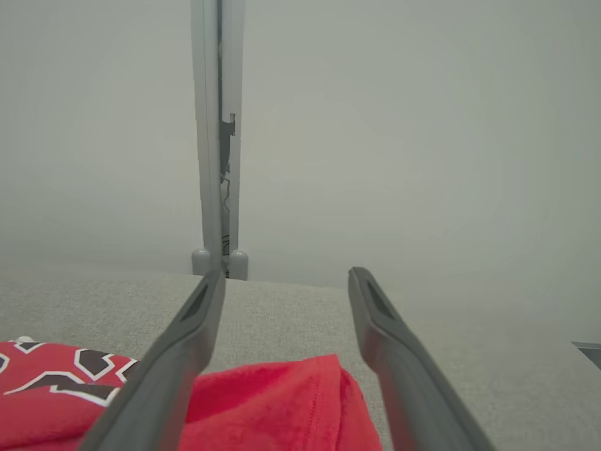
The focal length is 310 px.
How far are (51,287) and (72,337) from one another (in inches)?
3.24

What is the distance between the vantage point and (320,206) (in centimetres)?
56.6

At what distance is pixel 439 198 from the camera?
55.3cm

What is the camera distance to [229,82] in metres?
0.490

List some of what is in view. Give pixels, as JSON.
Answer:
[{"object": "red cloth", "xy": [270, 401]}]

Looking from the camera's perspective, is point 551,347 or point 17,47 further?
point 17,47

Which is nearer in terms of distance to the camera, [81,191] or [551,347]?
[551,347]

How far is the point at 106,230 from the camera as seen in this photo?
584 mm

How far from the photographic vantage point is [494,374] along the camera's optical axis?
250mm

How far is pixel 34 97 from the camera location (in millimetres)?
485

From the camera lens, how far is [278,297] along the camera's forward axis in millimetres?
302

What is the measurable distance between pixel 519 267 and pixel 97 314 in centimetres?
69.0

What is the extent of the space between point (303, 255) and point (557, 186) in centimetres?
44.9

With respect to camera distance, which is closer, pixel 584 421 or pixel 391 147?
pixel 584 421

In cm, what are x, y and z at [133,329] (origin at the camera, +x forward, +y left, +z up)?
(23.2, 13.3, -8.3)

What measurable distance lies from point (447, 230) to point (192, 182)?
0.469m

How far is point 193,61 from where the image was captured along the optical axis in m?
0.472

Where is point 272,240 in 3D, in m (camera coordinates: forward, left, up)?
(0.598, 0.057, -0.029)
